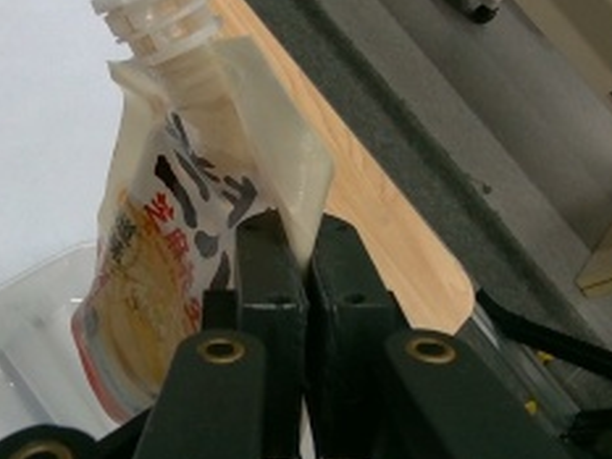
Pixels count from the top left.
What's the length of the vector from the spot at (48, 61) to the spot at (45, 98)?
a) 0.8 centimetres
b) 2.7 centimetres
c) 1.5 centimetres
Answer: b)
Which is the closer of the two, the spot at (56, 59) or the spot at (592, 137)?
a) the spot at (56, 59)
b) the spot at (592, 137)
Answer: a)
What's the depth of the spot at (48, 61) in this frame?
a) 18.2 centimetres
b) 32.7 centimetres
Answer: b)
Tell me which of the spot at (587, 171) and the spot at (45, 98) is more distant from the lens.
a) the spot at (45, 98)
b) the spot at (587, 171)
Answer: b)
